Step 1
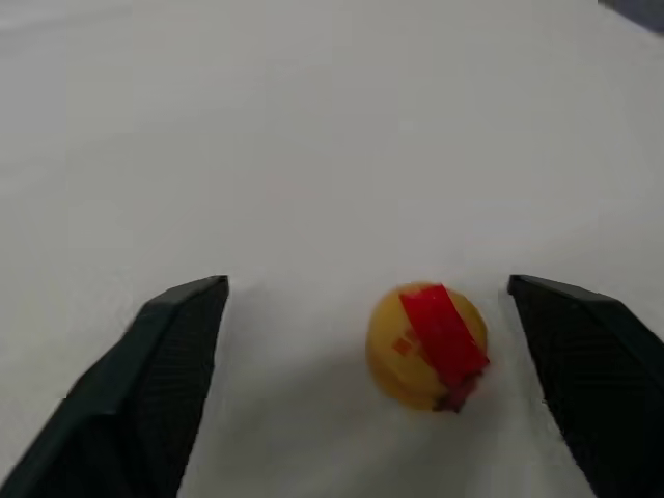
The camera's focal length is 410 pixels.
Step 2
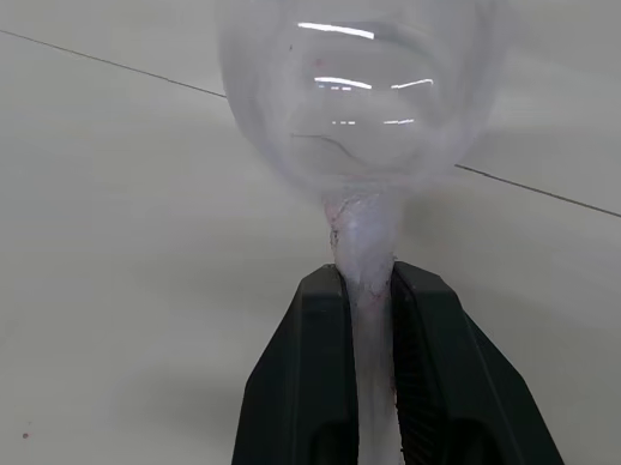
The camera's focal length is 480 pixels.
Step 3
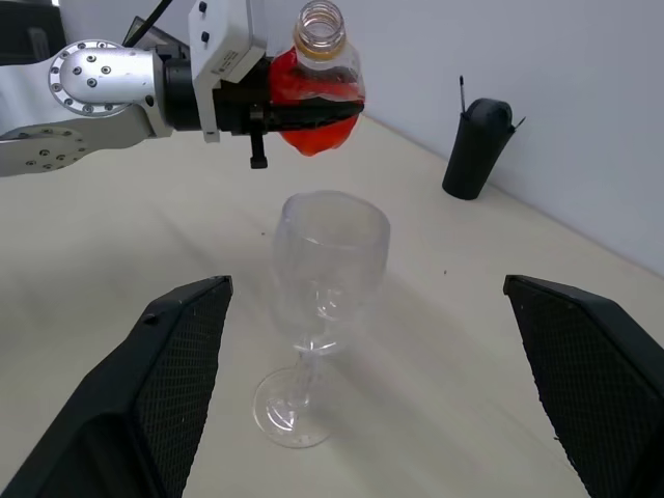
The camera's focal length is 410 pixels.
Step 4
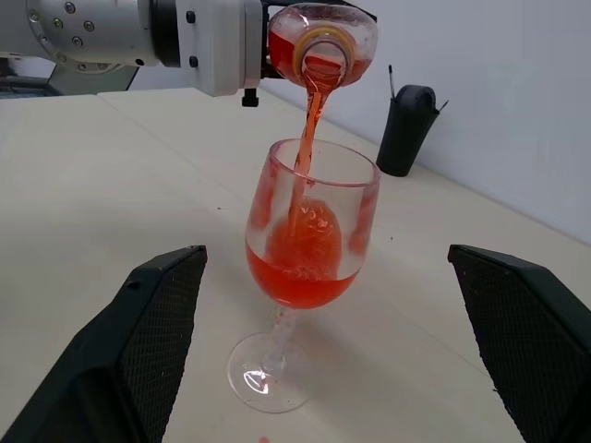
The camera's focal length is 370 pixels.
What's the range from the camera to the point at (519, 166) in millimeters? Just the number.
567
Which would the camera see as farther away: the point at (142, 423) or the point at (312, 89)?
point at (312, 89)
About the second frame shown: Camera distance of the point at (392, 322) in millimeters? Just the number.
83
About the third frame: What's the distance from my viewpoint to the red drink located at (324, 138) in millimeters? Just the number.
309
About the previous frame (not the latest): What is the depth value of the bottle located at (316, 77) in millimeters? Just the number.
256
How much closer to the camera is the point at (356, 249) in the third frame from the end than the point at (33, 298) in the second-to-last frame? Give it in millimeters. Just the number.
268
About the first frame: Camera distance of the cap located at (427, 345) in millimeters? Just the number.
87
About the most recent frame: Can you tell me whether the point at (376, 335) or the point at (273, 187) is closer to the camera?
point at (273, 187)
